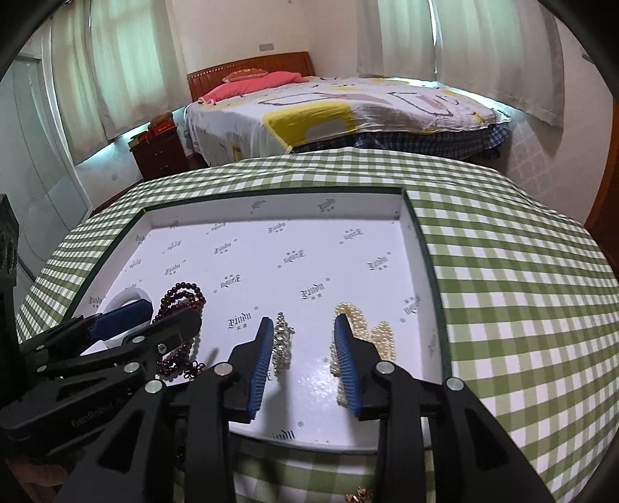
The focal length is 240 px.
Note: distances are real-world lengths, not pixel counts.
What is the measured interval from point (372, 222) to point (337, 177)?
0.311ft

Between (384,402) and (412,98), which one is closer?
(384,402)

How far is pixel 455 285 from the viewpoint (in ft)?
0.54

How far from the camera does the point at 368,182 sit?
27.3 centimetres

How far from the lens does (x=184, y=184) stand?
379 mm

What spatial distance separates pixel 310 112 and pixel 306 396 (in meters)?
0.51

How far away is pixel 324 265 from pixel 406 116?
0.61m

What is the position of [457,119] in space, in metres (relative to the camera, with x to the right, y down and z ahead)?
(0.606, -0.570, 0.645)

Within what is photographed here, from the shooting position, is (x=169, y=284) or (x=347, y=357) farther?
(x=169, y=284)

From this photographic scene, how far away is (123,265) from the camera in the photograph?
239 millimetres

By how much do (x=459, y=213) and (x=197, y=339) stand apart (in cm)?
29.2

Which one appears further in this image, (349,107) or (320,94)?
(320,94)

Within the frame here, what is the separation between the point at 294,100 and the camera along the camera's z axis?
0.55 metres

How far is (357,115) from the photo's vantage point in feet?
1.53

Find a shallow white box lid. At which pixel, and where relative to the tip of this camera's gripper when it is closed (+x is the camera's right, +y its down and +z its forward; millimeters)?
[410,232], offset (89, -64, 53)

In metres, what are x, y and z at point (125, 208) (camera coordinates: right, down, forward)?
(-0.364, -0.118, 0.377)

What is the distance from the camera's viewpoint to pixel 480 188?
0.30 m

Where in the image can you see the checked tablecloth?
(522, 290)

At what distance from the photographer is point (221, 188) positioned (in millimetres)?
332

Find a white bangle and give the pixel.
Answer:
[122, 300]

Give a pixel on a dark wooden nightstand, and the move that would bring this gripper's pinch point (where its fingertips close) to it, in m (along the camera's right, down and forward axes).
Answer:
[159,155], offset (-1.245, -0.998, 1.495)

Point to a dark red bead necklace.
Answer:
[182, 298]

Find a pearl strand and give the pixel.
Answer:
[371,337]
